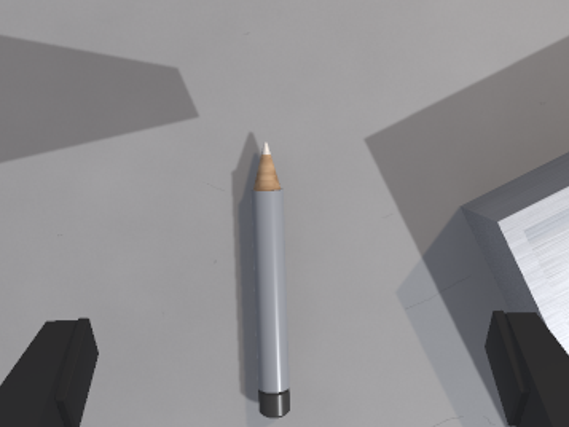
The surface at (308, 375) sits 9.0in from the camera.
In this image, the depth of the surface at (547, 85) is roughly 8.6in.
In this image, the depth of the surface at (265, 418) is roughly 9.0in.
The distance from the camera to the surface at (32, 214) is 8.6in.
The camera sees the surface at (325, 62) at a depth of 8.4in.
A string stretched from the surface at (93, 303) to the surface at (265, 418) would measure 2.6in.
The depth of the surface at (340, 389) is 9.0in.
